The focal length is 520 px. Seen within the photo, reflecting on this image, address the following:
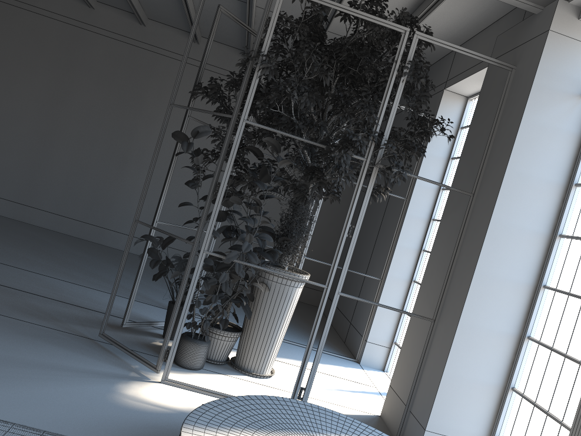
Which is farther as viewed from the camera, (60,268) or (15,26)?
(15,26)

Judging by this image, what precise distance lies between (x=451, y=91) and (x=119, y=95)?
6136 mm

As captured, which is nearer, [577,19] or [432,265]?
[577,19]

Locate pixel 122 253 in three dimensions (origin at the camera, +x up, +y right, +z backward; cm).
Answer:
(-66, -310, -962)

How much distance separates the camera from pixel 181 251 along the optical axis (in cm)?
1004

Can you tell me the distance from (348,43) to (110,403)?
3510 mm

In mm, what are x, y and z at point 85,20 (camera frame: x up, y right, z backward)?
(3666, -3813, -9698)

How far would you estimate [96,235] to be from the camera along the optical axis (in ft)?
32.4

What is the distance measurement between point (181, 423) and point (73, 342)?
4.90 ft

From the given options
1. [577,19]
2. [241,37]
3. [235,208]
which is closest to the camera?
[577,19]

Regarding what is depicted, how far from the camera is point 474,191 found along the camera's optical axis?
447 centimetres

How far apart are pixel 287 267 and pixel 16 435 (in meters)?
2.87

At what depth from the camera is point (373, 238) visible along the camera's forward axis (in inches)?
315

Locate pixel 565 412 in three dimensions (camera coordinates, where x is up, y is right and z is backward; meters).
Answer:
(-1.31, 1.85, -3.50)

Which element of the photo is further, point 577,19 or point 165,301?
point 165,301

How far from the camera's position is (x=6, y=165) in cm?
968

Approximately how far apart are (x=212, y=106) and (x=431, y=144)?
4753 mm

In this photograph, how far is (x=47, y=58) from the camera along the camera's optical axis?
9.66m

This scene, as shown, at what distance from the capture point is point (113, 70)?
978 cm

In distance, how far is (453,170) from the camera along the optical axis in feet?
21.9

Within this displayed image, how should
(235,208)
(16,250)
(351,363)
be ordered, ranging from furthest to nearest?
1. (16,250)
2. (351,363)
3. (235,208)

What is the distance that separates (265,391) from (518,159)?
298cm

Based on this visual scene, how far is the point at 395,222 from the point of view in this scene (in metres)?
7.17
